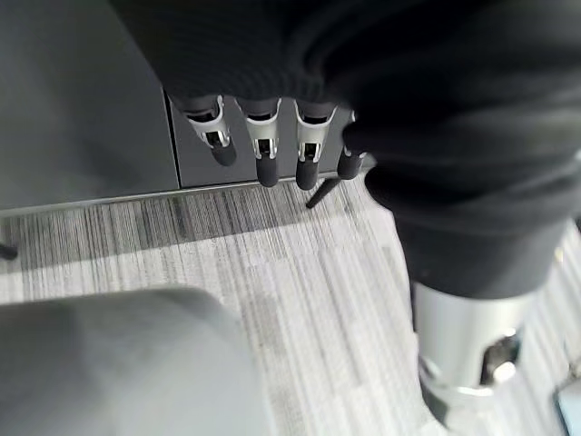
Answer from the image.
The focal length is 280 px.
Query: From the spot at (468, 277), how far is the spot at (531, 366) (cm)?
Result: 101.9 cm
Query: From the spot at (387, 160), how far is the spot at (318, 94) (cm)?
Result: 2.4 cm
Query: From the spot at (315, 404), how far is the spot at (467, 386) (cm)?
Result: 60.5 cm
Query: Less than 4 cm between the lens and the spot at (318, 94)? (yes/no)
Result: No
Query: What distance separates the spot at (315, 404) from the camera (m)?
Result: 0.602 m
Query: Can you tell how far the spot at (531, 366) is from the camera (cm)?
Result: 80.1 cm
